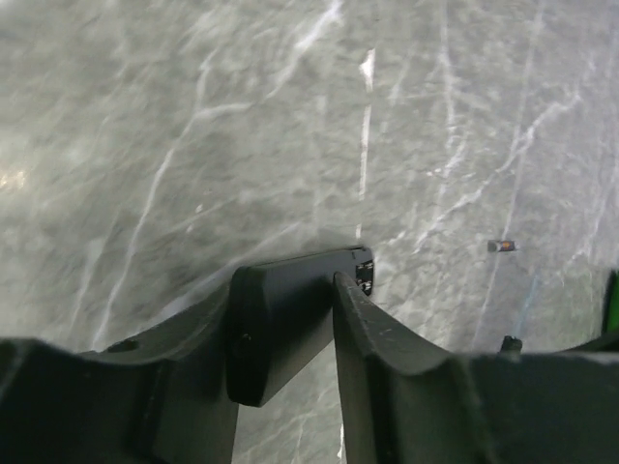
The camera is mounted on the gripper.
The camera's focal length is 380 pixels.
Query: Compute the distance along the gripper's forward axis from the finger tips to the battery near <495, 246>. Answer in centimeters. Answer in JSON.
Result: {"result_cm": 13.1}
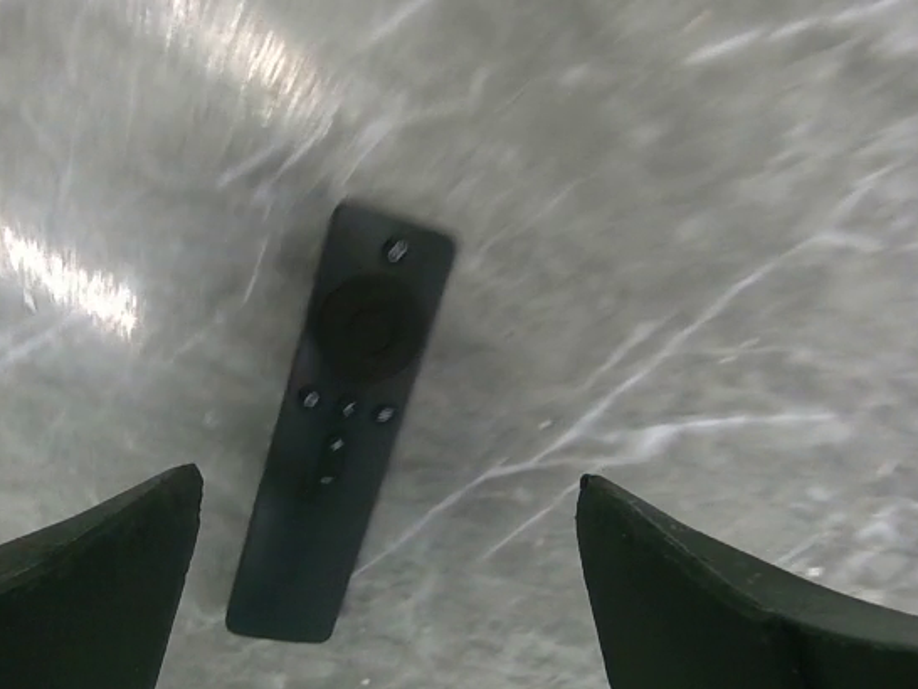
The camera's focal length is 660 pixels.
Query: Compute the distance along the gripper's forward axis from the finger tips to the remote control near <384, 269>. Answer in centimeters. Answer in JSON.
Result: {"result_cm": 7.4}
